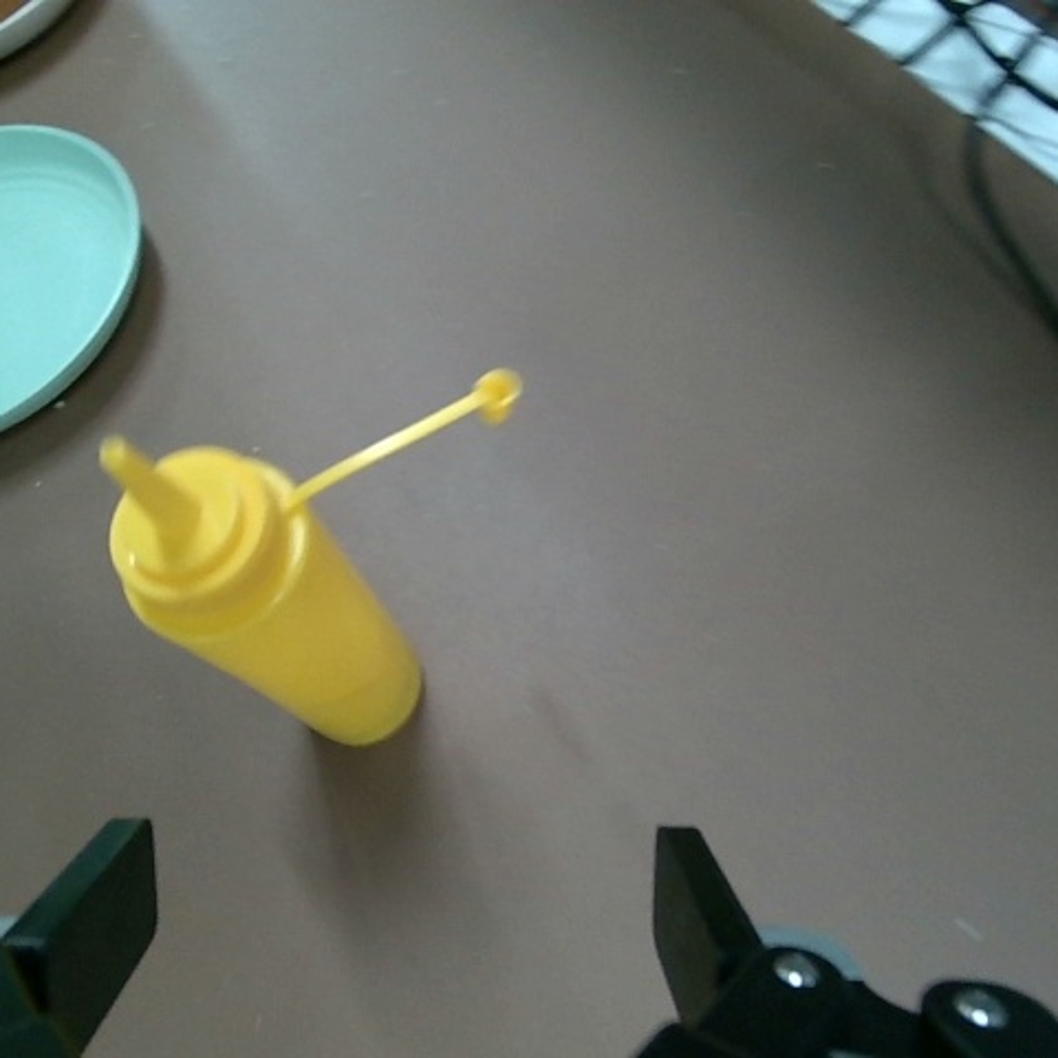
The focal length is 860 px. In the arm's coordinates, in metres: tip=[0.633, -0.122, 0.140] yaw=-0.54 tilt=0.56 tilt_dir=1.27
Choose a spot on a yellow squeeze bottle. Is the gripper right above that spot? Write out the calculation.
Yellow squeeze bottle: at (230, 567)
Spot straight below the gripper: (496, 873)
Gap right in the image ≈ -0.038 m
Gap up in the image ≈ 0.056 m
Image right, in the arm's axes = (cos(yaw), sin(yaw)) = (cos(-0.54), sin(-0.54)) = (0.858, -0.514)
Image up, in the arm's axes = (-sin(yaw), cos(yaw)) = (0.514, 0.858)
Move = gap right * image right + gap up * image up = -0.038 * (0.858, -0.514) + 0.056 * (0.514, 0.858) = (-0.004, 0.068) m
Goal = tip + move = (0.633, -0.122) + (-0.004, 0.068) = (0.629, -0.054) m
Distance to move = sqrt((-0.004)^2 + 0.068^2) = 0.068 m
Lined up (within 0.02 m)? 0.068 >= 0.02, so no
